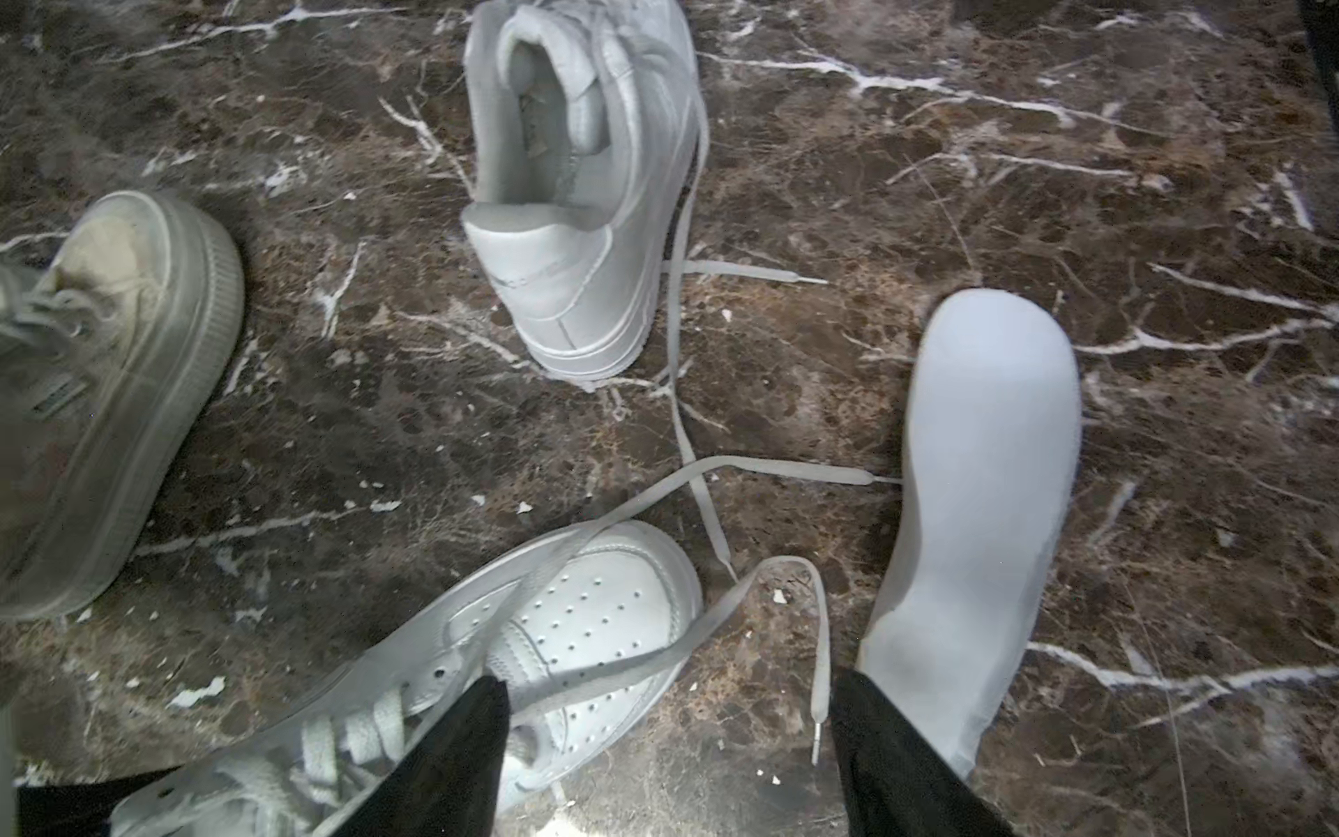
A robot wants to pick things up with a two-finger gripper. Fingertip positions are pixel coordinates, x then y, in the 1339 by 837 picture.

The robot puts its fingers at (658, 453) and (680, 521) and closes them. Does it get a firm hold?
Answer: Yes

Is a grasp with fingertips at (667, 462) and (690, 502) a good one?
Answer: Yes

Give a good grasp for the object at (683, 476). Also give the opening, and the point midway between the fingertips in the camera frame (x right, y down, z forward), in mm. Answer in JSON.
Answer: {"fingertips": [[695, 443], [714, 491]], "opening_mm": 28, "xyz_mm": [24, 19, 265]}

